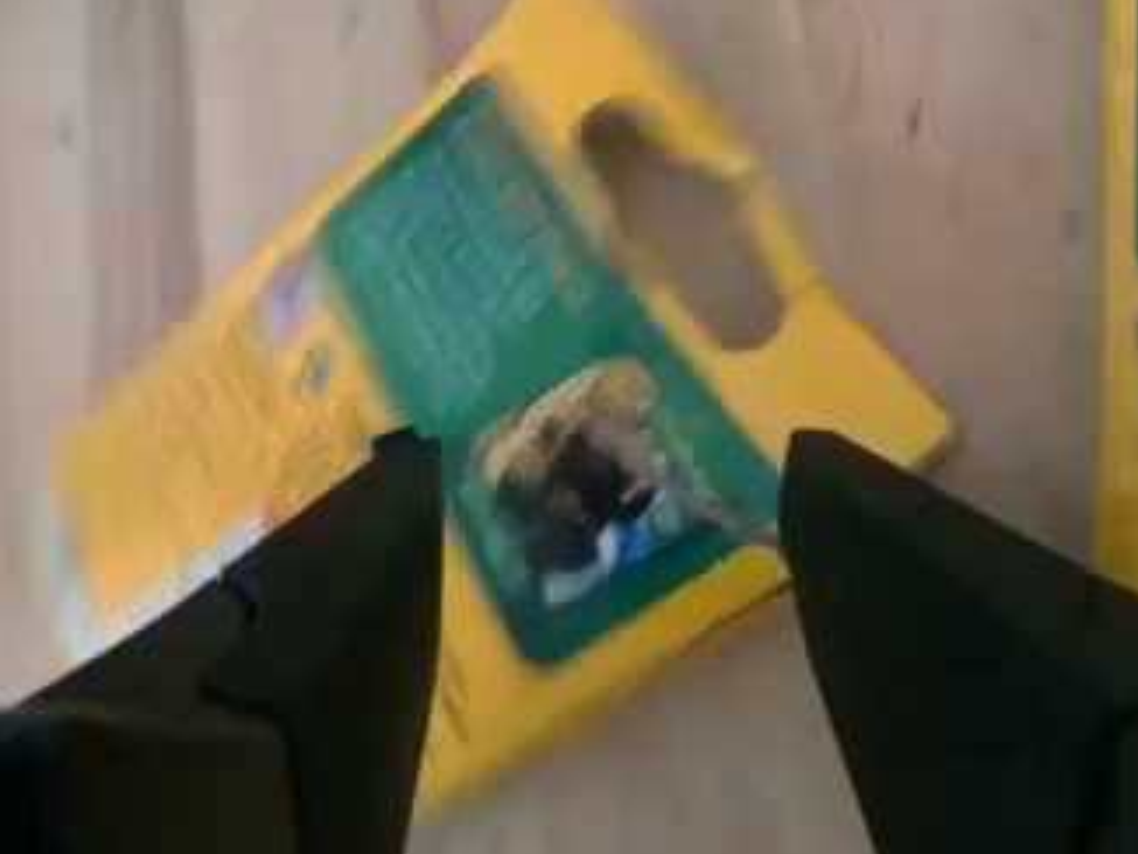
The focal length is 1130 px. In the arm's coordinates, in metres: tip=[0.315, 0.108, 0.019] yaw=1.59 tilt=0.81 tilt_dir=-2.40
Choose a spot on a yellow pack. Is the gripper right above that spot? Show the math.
Yellow pack: pixel (498, 407)
Going straight down, the gripper lands at: (657, 482)
Gap right in the image ≈ -0.019 m
Gap up in the image ≈ 0.009 m
Image right, in the arm's axes = (cos(yaw), sin(yaw)) = (cos(1.59), sin(1.59)) = (-0.019, 1.000)
Image up, in the arm's axes = (-sin(yaw), cos(yaw)) = (-1.000, -0.019)
Move = gap right × image right + gap up × image up = -0.019 × (-0.019, 1.000) + 0.009 × (-1.000, -0.019) = (-0.009, -0.019) m
New position = tip + move = (0.315, 0.108) + (-0.009, -0.019) = (0.306, 0.089) m
Distance to move = √((-0.009)² + (-0.019)²) = 0.021 m
Lined up (within 0.02 m)? 0.021 ≥ 0.02, so no
